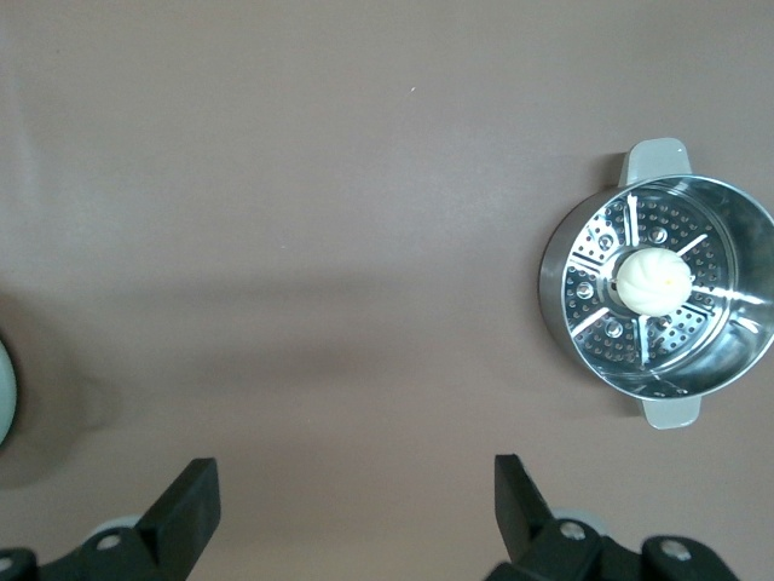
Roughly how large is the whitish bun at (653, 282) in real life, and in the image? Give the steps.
True size: about 7.8 cm
Endpoints: (628, 308), (679, 256)
Size in the image = sqrt((679 - 628)^2 + (308 - 256)^2) = 73 px
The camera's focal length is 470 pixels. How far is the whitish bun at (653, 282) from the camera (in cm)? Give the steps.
Distance from the camera = focal length * true size / size in the image = 470 * 7.8 / 73 = 50.2 cm
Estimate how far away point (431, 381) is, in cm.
57.2
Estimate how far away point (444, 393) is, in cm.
57.4
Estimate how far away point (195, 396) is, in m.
0.578
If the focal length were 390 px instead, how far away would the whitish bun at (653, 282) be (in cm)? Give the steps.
Distance from the camera = focal length * true size / size in the image = 390 * 7.8 / 73 = 41.7 cm
